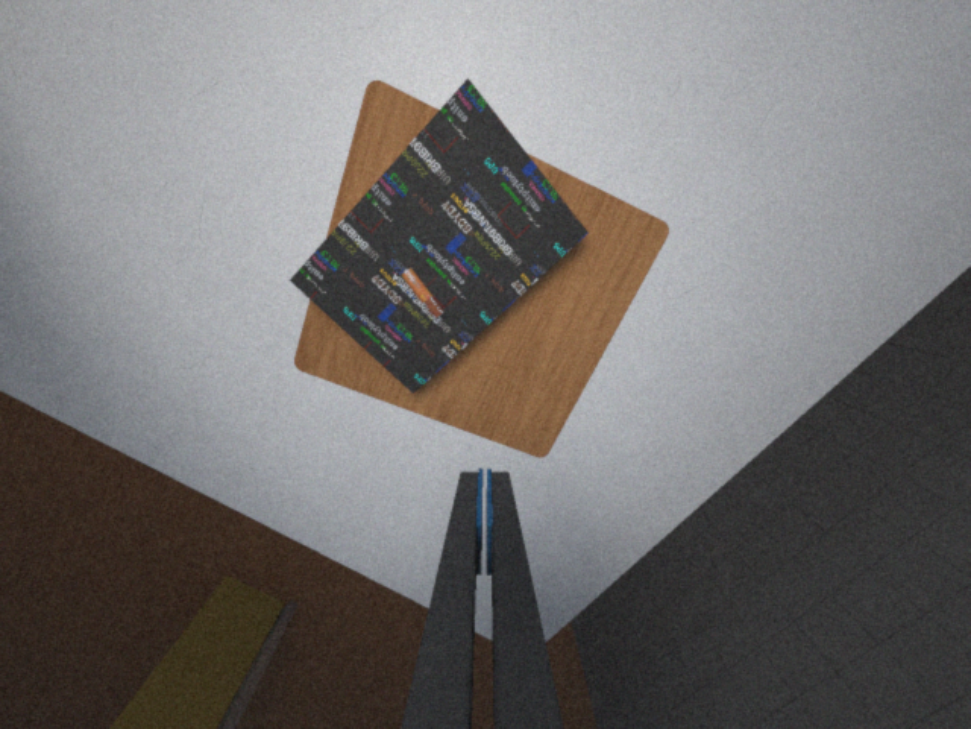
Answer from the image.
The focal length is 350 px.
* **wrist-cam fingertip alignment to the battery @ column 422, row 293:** 5.2 cm left / 2.8 cm up.
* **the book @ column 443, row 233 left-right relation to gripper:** Left.
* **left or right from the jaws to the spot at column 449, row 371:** Left.
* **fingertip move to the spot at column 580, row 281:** 8.4 cm right / 3.4 cm up / 23.9 cm forward.
